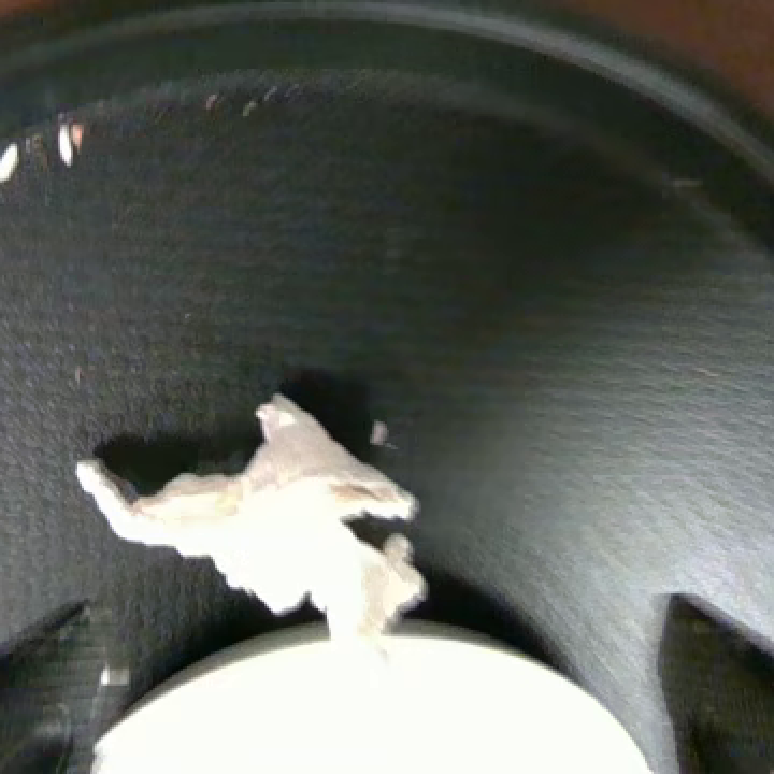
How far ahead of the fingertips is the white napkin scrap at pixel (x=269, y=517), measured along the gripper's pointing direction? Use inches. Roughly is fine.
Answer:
2 in
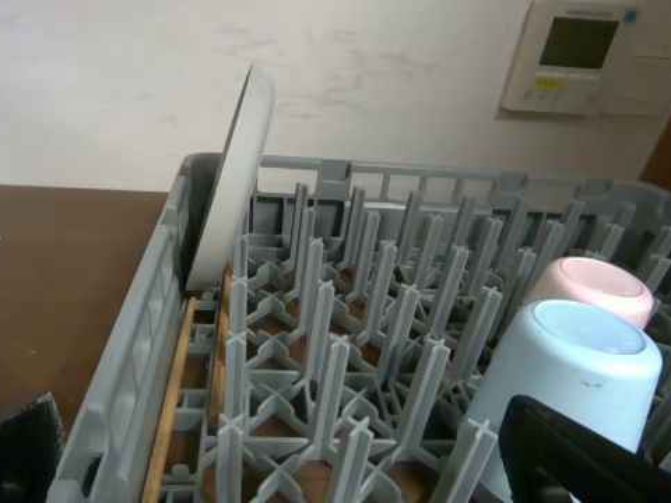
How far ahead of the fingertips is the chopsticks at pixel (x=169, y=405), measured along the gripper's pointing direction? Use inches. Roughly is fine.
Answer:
6 in
